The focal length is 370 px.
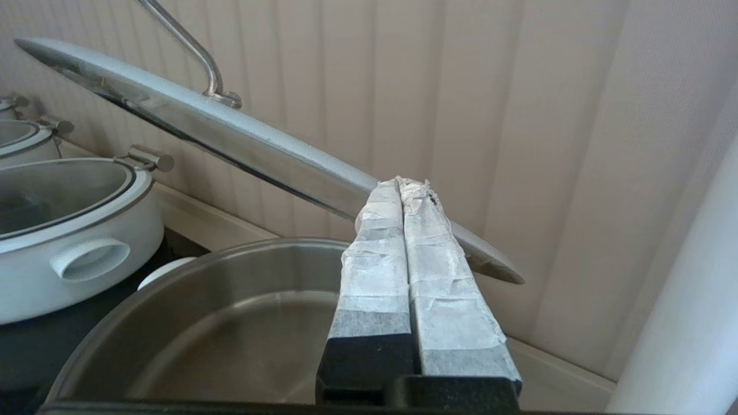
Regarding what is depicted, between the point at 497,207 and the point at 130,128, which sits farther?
the point at 130,128

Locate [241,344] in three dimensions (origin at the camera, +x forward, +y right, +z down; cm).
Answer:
(39.6, -13.8, 14.6)

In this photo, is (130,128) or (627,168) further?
(130,128)

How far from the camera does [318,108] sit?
45.3 cm

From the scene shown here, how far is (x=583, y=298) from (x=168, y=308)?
1.347 feet

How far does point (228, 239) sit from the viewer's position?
1.973 feet

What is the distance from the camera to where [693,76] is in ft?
0.842

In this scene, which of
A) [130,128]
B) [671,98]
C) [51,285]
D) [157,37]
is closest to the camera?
[671,98]

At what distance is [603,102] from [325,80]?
28.4 centimetres

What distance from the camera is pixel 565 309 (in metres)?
0.372

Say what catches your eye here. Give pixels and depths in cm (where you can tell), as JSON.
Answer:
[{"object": "pot", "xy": [173, 276], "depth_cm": 37.3}, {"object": "steel bar handle", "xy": [196, 52]}, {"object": "tilted lid", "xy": [230, 138]}]

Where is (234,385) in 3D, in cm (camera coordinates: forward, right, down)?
(36.2, -13.4, 17.4)

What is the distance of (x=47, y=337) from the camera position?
0.431m

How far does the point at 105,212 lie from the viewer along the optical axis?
47.5 centimetres

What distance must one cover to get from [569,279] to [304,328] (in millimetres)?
285

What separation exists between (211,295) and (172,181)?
0.409m

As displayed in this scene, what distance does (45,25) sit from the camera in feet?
2.552

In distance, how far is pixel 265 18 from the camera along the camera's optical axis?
448mm
